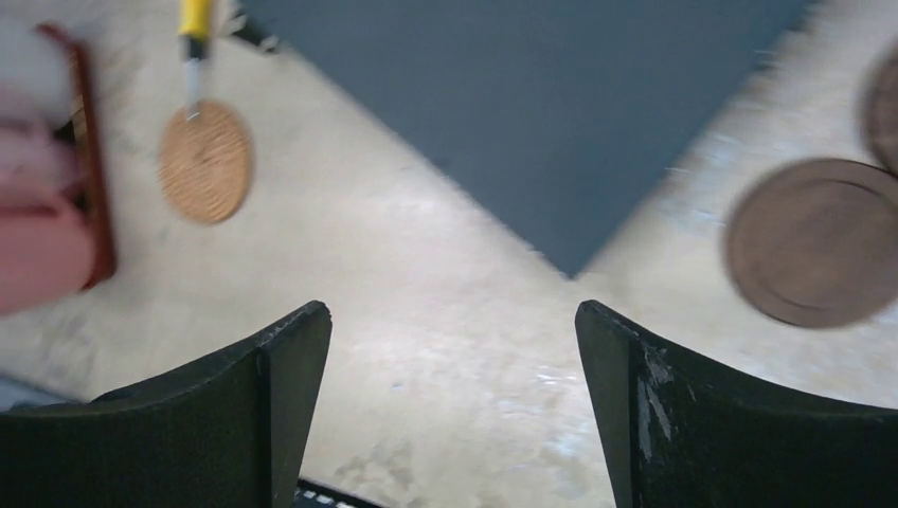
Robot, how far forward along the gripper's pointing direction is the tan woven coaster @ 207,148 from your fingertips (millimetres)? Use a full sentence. The forward offset of the tan woven coaster @ 207,148 from the gripper's fingertips along the approach axis is 224 mm.
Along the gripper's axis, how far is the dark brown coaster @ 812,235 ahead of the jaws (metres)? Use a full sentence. Along the tool axis, the dark brown coaster @ 812,235 sits beyond the tool tip by 0.080 m.
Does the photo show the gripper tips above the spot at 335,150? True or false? False.
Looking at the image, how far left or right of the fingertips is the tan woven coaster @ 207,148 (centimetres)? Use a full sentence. The TCP must translate sideways to align with the tan woven coaster @ 207,148, by 20.3 cm to the left.
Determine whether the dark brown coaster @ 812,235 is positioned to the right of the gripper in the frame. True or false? true
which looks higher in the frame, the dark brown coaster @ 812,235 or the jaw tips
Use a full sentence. In the frame, the dark brown coaster @ 812,235 appears higher than the jaw tips.
